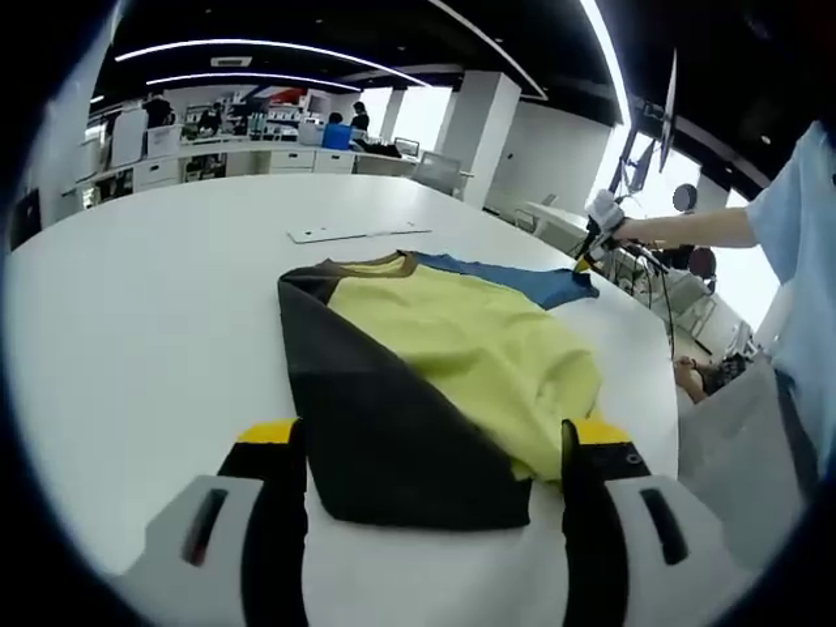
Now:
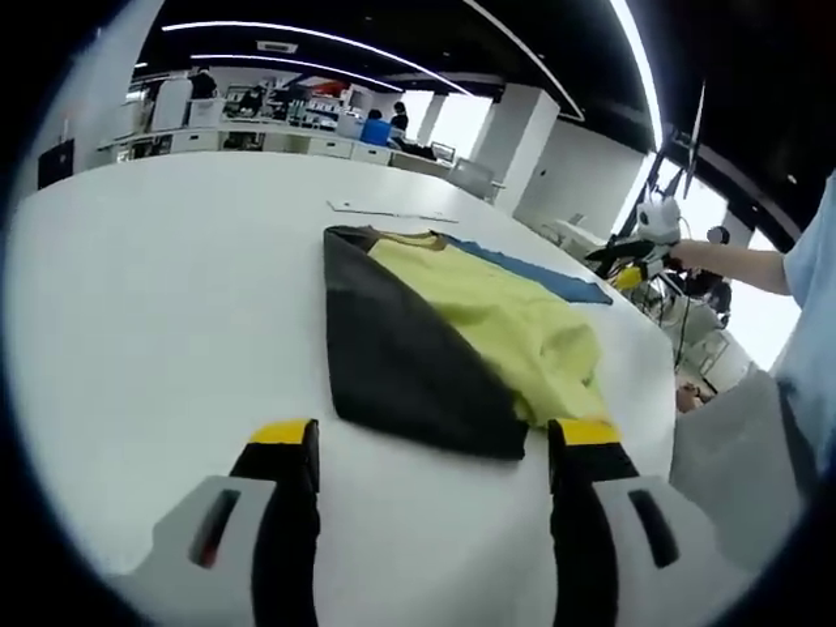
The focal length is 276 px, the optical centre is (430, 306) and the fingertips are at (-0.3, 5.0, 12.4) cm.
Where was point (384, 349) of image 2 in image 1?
[364, 432]
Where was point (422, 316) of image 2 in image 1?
[398, 381]
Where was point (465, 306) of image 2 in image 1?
[444, 353]
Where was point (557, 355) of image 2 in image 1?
[554, 387]
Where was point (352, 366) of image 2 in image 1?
[330, 463]
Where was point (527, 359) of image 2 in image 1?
[522, 411]
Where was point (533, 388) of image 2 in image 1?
[532, 447]
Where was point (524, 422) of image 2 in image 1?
[526, 481]
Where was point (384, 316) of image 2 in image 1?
[357, 392]
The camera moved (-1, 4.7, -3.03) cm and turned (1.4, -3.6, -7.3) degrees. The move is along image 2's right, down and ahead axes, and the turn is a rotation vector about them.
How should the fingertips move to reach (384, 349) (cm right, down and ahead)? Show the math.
In image 1: (364, 432)
Lens distortion: too large to triangulate
Estimated depth ≈ 18.1 cm
Right of the camera = (x − centre x) × depth ÷ focal length = (384 − 430) × 18.1 ÷ 276 = -3.0 cm
Down from the camera = (y − centre y) × depth ÷ focal length = (349 − 306) × 18.1 ÷ 276 = 2.8 cm
From the fingertips = (right, down, depth) − fingertips = (-3.0, 2.8, 18.1) − (-0.3, 5.0, 12.4) = (-2.7, -2.2, 5.7) cm
Would the fingertips close on that exact spot? no
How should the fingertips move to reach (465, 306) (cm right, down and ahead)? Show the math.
In image 1: (444, 353)
Lens distortion: small
With the camera's turn undone = (444, 353) rotated by (-1.4, 3.6, 7.3) degrees = (455, 363)
Disparity in y = 363 − 306 = 57 px
Pixels from centre = 363 − 306 = 57 px
Depth = (focal length × move down − pixels from centre × move ahead) ÷ disparity = (276 × 4.7 − 57 × (-3.03)) ÷ 57 = (1297.2 − (-172.71)) ÷ 57 = 1469.91 ÷ 57 = 25.8 cm
Right of the camera = (x − centre x) × depth ÷ focal length = (465 − 430) × 25.8 ÷ 276 = 3.3 cm
Down from the camera = (y − centre y) × depth ÷ focal length = (306 − 306) × 25.8 ÷ 276 = 0.0 cm
From the fingertips = (right, down, depth) − fingertips = (3.3, 0.0, 25.8) − (-0.3, 5.0, 12.4) = (3.6, -5.0, 13.4) cm
Would the fingertips close on that exact spot? no
